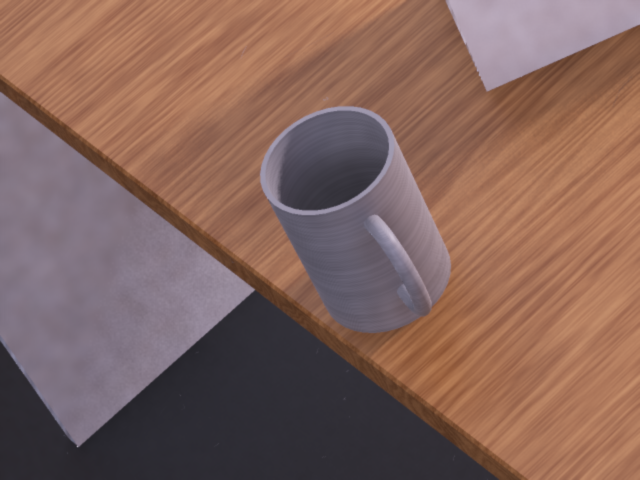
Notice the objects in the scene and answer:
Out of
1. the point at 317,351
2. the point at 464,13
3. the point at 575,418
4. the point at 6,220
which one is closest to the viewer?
the point at 575,418

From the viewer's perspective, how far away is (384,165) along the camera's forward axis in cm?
145.6

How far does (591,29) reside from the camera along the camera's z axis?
1.538m

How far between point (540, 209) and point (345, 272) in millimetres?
132

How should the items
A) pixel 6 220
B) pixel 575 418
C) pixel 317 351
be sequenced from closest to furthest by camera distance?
pixel 575 418
pixel 6 220
pixel 317 351

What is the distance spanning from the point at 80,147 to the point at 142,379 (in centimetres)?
109.4

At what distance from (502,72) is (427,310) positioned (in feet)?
0.664

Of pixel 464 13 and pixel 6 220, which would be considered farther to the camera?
pixel 6 220

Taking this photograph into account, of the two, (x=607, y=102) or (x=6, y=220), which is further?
(x=6, y=220)

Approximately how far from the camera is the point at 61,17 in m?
1.730

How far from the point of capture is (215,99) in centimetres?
162.8

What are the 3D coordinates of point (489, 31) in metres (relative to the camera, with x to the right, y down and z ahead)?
(0.100, -0.124, 1.519)

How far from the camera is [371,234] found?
4.547 feet

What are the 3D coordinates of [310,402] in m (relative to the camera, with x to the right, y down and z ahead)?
(-0.010, 0.168, 2.657)

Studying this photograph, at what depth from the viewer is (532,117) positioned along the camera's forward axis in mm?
1527

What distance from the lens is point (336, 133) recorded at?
1.444 meters

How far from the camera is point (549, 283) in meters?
1.442

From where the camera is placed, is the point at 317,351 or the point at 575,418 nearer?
the point at 575,418

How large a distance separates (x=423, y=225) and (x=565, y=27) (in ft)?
0.585

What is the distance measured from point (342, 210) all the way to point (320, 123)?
0.075 metres

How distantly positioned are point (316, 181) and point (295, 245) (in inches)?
2.11

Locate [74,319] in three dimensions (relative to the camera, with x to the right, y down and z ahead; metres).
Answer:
(-0.252, 0.082, 2.635)

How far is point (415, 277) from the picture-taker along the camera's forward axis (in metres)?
1.384
